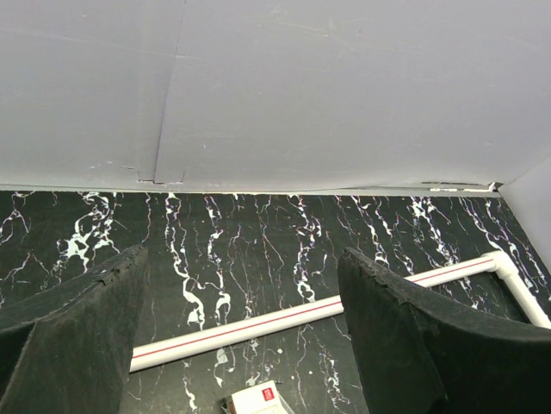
nearer the camera, the point at (115, 235) or the point at (213, 60): the point at (213, 60)
nearer the camera, the point at (107, 50) or the point at (269, 131): the point at (107, 50)
the point at (107, 50) → the point at (213, 60) length: 0.113 metres
Euclidean the point at (115, 235)–the point at (269, 131): 0.262 metres
